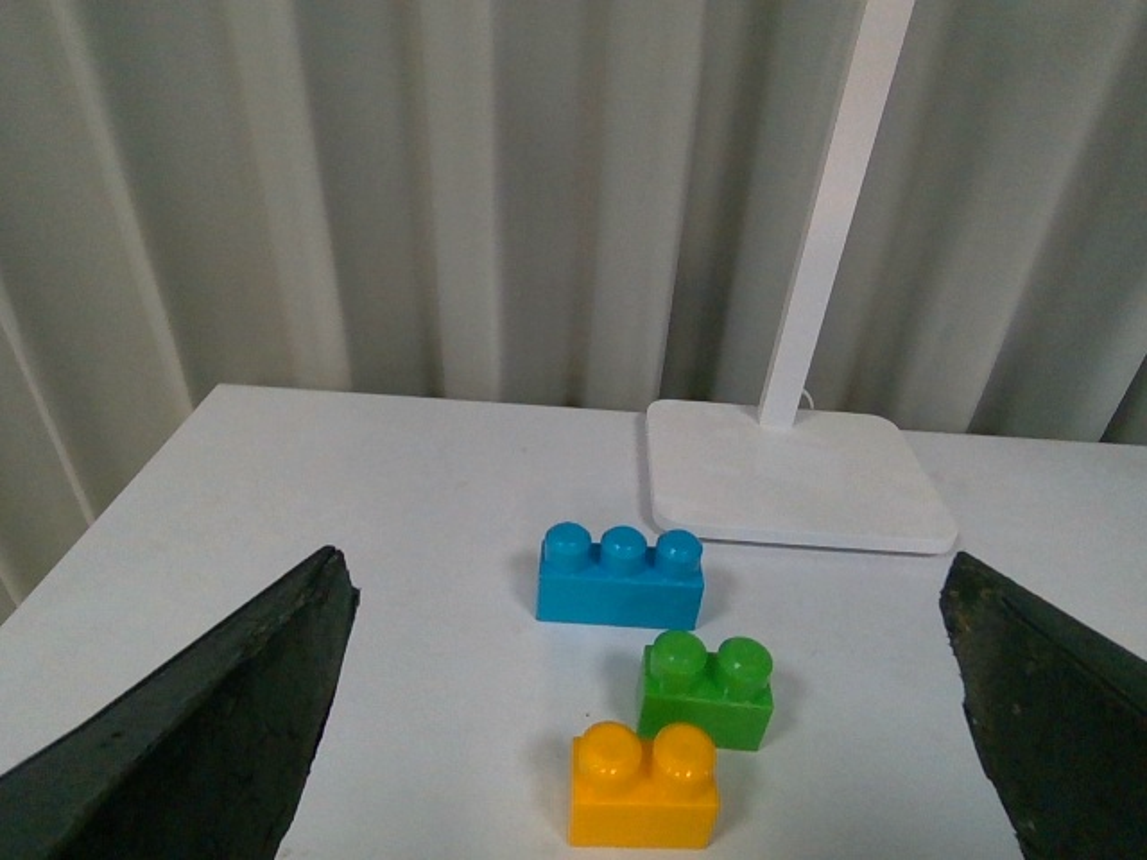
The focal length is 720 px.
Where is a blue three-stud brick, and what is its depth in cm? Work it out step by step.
Position in the image: (620, 574)
Edge pixels: (540, 570), (702, 582)
Span in the image = √((702 − 540)² + (582 − 570)²) = 162 px
True span ≈ 9.3 cm
Depth = focal length × true span ÷ span in the image = 720 × 9.3 ÷ 162 = 41.3 cm
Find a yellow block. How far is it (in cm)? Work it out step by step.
Position in the image: (646, 785)
Edge pixels: (570, 785), (715, 785)
Span in the image = 715 − 570 = 145 px
True span ≈ 6.1 cm
Depth = focal length × true span ÷ span in the image = 720 × 6.1 ÷ 145 = 30.3 cm
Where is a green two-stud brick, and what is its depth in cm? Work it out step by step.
Position in the image: (710, 685)
Edge pixels: (641, 684), (772, 696)
Span in the image = √((772 − 641)² + (696 − 684)²) = 132 px
True span ≈ 6.3 cm
Depth = focal length × true span ÷ span in the image = 720 × 6.3 ÷ 132 = 34.4 cm
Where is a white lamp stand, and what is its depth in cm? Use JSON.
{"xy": [800, 477], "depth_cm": 55.7}
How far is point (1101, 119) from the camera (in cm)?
56.3
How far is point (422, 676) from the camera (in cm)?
39.4
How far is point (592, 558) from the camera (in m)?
0.41
